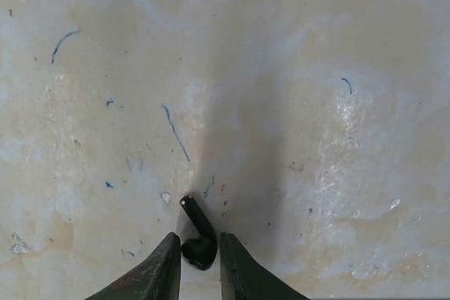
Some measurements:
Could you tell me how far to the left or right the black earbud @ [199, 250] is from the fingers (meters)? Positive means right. -0.001
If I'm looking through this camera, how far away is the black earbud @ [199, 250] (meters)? 0.151
